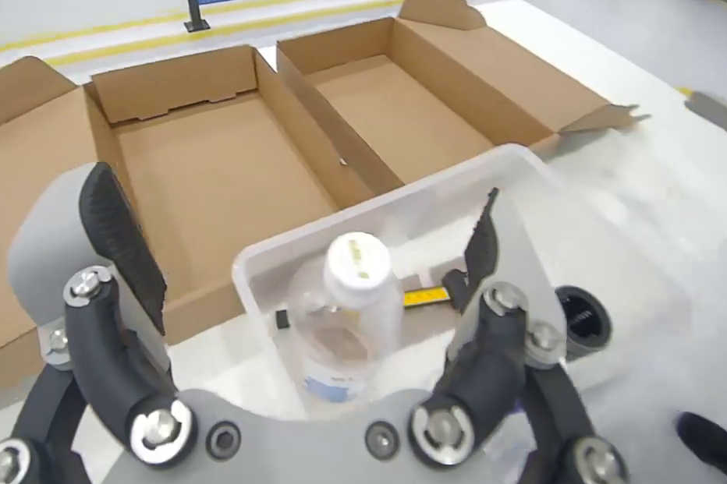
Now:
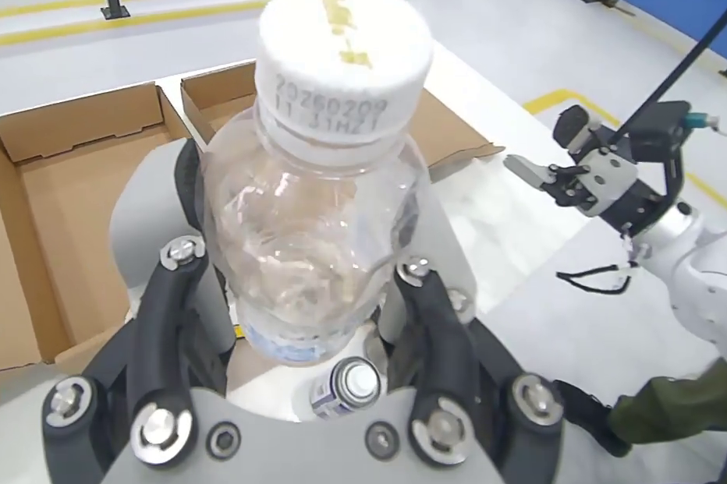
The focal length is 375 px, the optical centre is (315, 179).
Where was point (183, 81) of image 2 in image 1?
[279, 43]
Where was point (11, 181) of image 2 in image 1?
[108, 139]
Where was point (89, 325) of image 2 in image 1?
[182, 283]
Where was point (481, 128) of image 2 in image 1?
[612, 98]
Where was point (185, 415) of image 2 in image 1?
on the gripper
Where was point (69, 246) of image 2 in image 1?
[163, 206]
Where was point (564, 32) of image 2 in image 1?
[665, 25]
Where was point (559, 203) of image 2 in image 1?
out of view
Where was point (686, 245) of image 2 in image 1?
out of view
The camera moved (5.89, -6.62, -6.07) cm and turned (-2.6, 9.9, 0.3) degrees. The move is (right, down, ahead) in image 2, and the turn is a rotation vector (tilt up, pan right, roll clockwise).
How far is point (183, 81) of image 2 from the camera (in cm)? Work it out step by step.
Same point in image 1: (279, 43)
Lens distortion: small
Without the rotation = (279, 43) rotated by (2.6, -9.9, -0.3) degrees = (210, 19)
Shift in y = 19 − 81 = -62 px
Pixels from centre = 19 − 179 = -160 px
Depth = (focal length × move down − pixels from centre × move ahead) / shift = (375 × (-6.62) − (-160) × (-6.07)) / (-62) = (-2482.5 − 971.2) / (-62) = -3453.7 / (-62) = 55.7 cm
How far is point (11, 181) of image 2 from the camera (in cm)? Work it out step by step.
Same point in image 1: (108, 139)
Lens distortion: too large to triangulate
Estimated depth ≈ 43.7 cm
